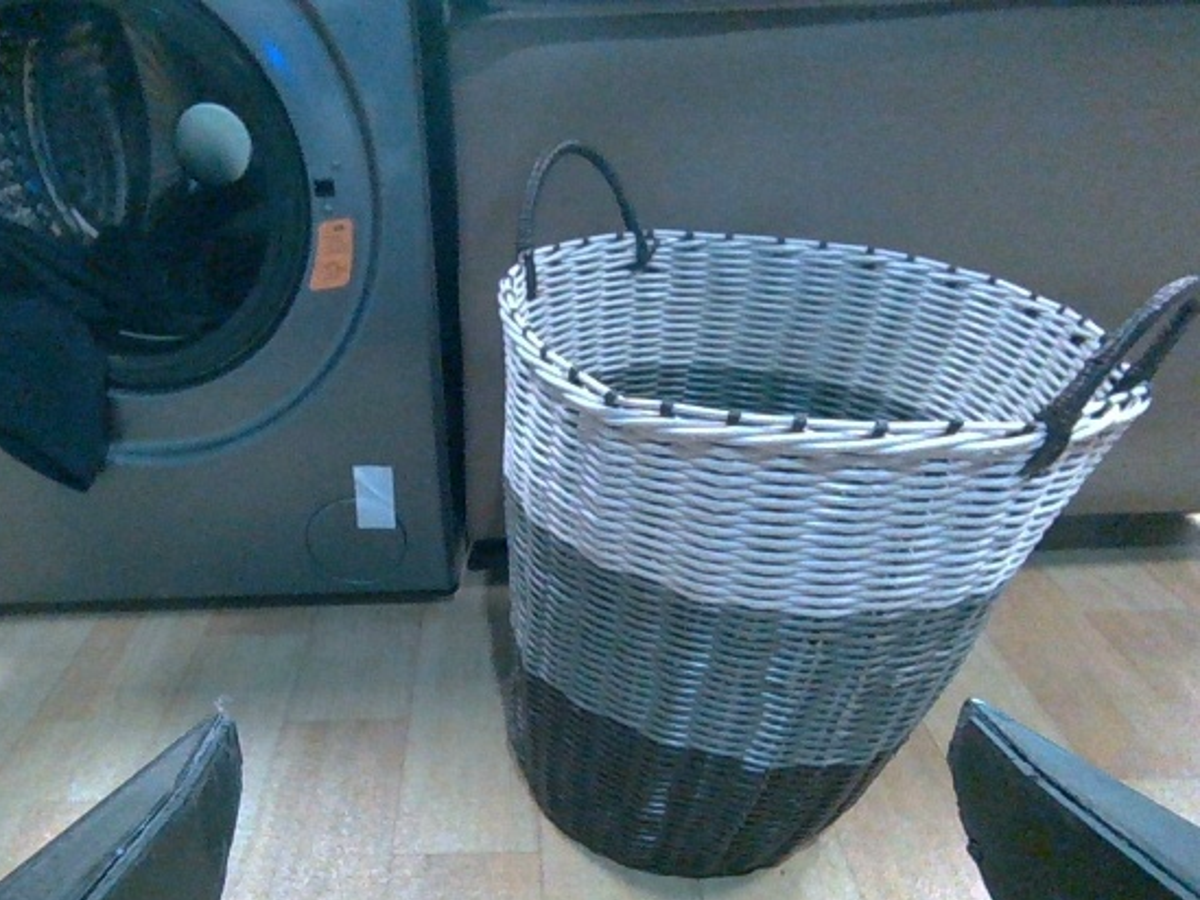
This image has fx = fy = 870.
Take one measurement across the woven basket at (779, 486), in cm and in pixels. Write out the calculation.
Real span ≈ 54.4 cm
Edges: (722, 872), (859, 247)
Apparent span = sqrt((859 - 722)^2 + (872 - 247)^2) = 640 px
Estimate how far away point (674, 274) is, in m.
0.795
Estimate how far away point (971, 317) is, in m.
0.726
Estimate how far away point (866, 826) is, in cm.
77.2
